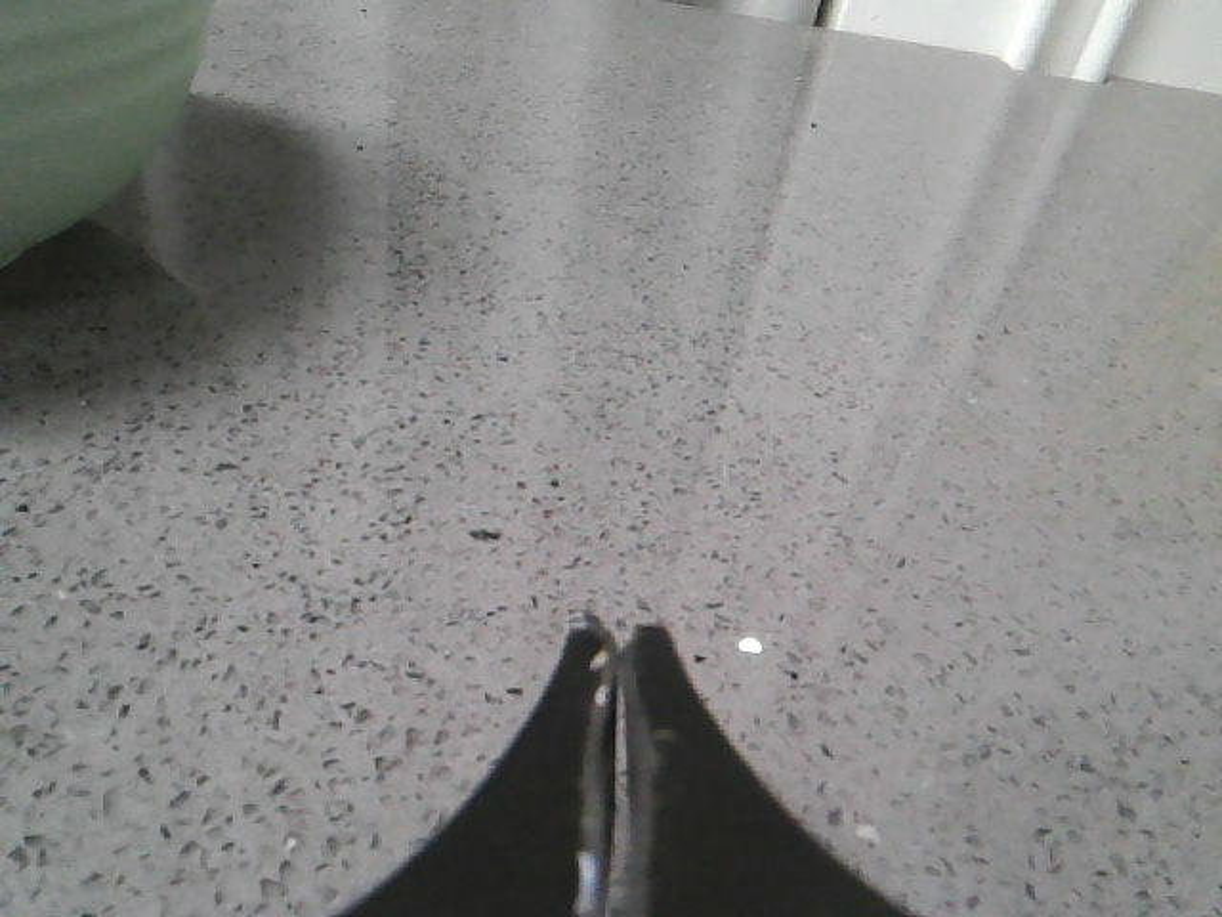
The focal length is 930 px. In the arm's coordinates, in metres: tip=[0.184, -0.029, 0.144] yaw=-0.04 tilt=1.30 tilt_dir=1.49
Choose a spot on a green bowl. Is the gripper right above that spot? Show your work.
Green bowl: at (86, 96)
Going straight down, the gripper lands at: (590, 855)
Gap right in the picture ~ -0.107 m
Gap up in the picture ~ 0.115 m
Picture right, in the arm's axes = (cos(yaw), sin(yaw)) = (cos(-0.04), sin(-0.04)) = (0.999, -0.040)
Picture up, in the arm's axes = (-sin(yaw), cos(yaw)) = (0.040, 0.999)
Move = gap right * picture right + gap up * picture up = -0.107 * (0.999, -0.040) + 0.115 * (0.040, 0.999) = (-0.102, 0.119) m
Target = tip + move = (0.184, -0.029) + (-0.102, 0.119) = (0.082, 0.090) m
Distance to move = sqrt((-0.102)**2 + 0.119**2) = 0.157 m
Lined up (within 0.02 m)? 0.157 >= 0.02, so no
